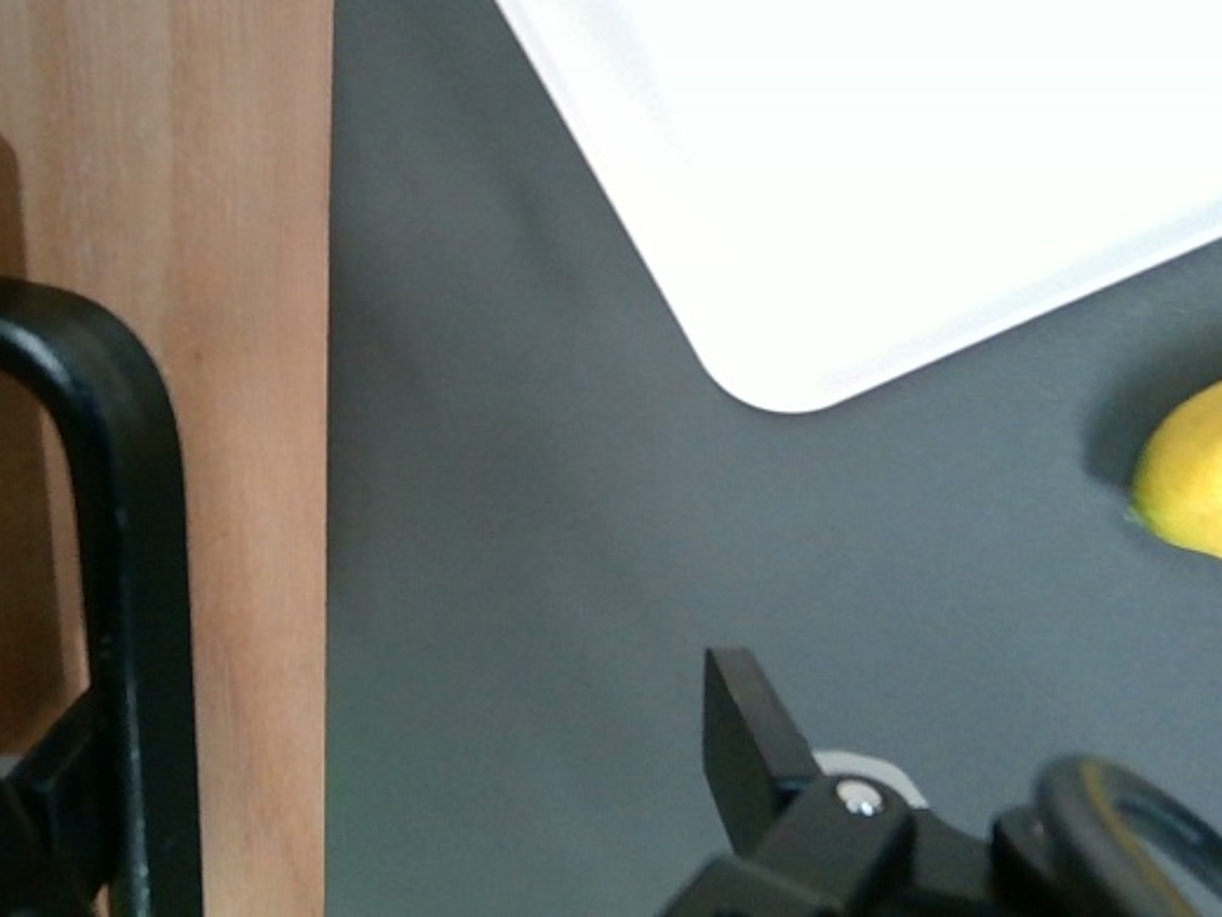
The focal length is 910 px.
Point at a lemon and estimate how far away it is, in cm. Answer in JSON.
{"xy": [1183, 464], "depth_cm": 27.5}
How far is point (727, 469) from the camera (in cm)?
35.9
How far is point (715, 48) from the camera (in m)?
0.317
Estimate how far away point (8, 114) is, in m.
0.122
